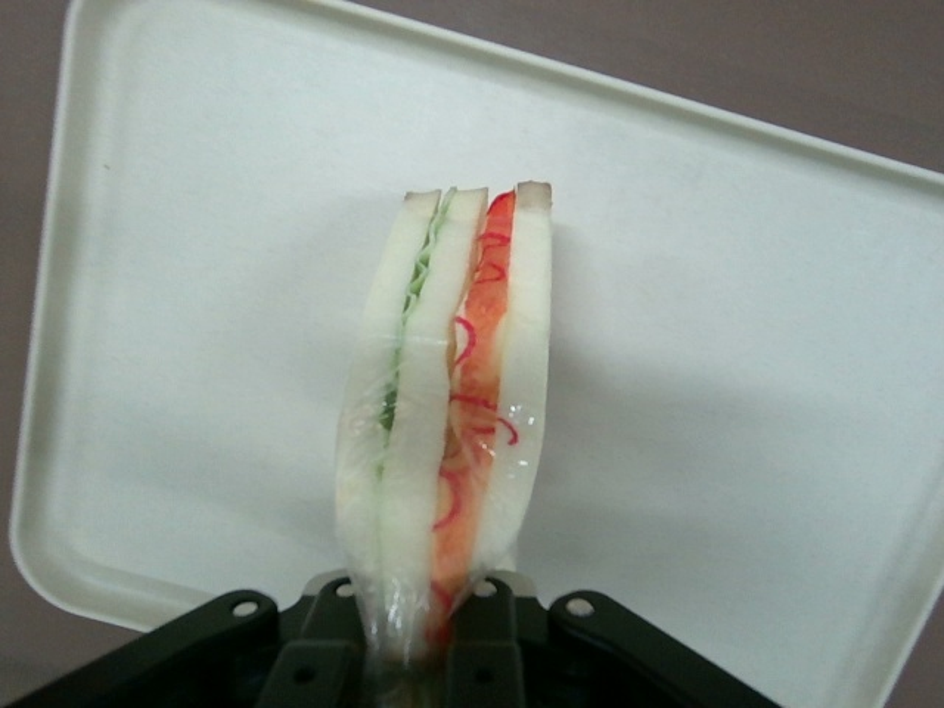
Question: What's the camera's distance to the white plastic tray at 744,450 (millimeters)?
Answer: about 237mm

